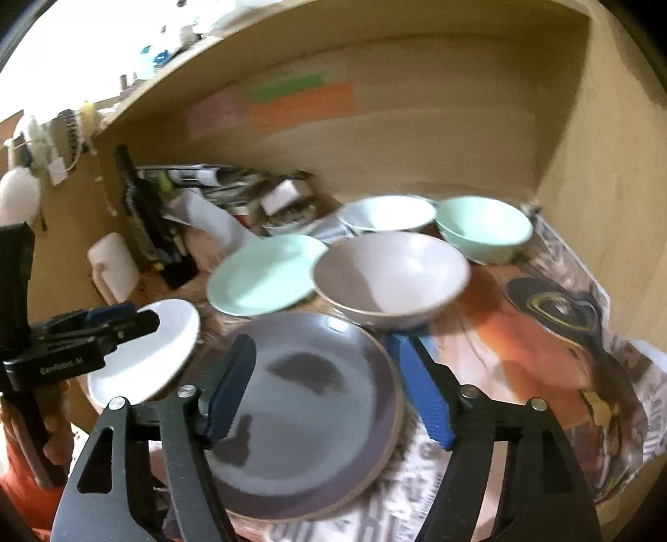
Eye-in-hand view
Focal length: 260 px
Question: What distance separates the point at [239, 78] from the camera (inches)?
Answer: 14.4 inches

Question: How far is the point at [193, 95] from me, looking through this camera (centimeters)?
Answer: 38.2 centimeters

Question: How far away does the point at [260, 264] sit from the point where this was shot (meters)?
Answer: 0.409 meters

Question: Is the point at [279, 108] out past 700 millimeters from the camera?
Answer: No

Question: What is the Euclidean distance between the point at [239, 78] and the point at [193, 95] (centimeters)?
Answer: 10.8 centimeters

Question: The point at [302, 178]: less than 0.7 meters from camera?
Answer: Yes

